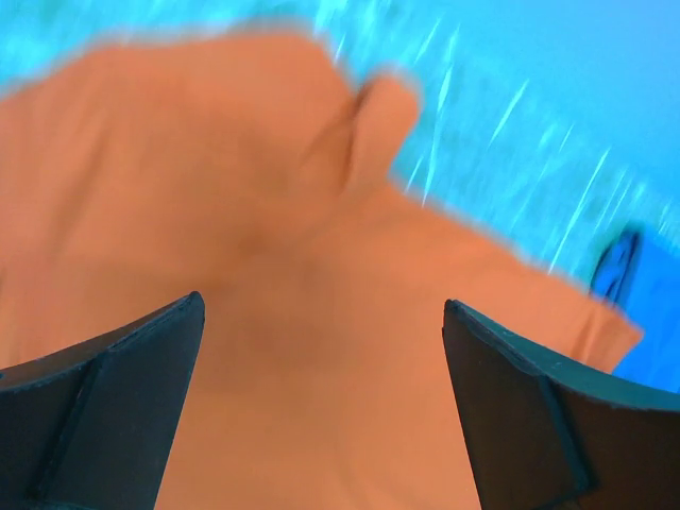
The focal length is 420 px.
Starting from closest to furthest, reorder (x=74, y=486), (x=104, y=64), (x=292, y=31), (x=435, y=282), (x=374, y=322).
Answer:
1. (x=74, y=486)
2. (x=104, y=64)
3. (x=292, y=31)
4. (x=374, y=322)
5. (x=435, y=282)

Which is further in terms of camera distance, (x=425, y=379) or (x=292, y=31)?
(x=425, y=379)

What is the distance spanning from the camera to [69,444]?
0.077 m

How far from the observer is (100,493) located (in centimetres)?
8.7

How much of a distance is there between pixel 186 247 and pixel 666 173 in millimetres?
561

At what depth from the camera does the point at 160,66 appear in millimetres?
231

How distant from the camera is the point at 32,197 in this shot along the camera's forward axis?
210mm

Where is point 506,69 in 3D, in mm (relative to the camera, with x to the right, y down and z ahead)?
(146, -164, 359)

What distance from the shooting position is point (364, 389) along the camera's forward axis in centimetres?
32.7

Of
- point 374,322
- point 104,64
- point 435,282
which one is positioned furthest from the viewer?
point 435,282

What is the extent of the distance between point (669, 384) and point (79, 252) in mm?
656

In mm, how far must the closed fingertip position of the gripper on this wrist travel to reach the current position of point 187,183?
142

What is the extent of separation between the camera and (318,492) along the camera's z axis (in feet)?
1.042

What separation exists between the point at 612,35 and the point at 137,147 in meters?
0.426

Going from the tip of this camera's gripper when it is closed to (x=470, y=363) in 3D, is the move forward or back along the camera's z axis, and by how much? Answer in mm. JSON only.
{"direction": "back", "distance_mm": 31}

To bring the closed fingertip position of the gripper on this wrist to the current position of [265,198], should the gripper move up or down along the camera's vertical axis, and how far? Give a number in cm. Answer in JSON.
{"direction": "up", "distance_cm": 5.6}

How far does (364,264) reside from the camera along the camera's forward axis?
1.027ft

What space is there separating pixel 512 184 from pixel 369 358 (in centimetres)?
20.8

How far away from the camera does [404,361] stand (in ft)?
1.127

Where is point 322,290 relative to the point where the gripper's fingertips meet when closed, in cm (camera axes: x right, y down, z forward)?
(-0.6, 0.6, 14.9)

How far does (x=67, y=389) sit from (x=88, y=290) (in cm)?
17.5

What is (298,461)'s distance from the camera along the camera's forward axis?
30.6 cm

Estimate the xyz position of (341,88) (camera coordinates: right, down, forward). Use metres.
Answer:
(0.002, -0.117, 0.286)

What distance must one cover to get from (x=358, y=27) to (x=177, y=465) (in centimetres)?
31.6

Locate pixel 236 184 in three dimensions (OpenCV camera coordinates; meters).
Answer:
(-0.064, -0.046, 0.260)

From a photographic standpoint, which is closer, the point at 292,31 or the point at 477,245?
the point at 292,31
